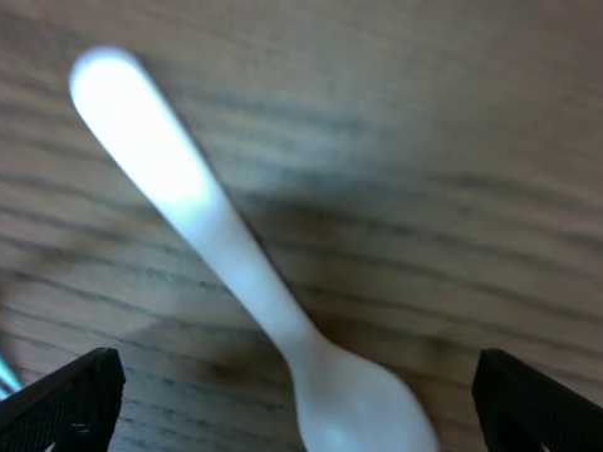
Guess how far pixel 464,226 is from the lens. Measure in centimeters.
12.2
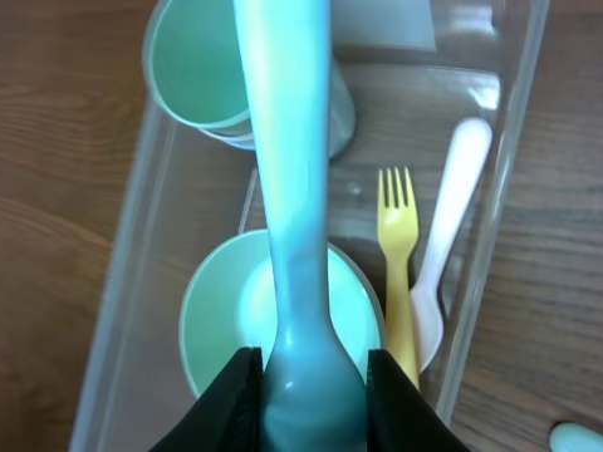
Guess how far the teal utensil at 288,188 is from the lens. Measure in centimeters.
7.8
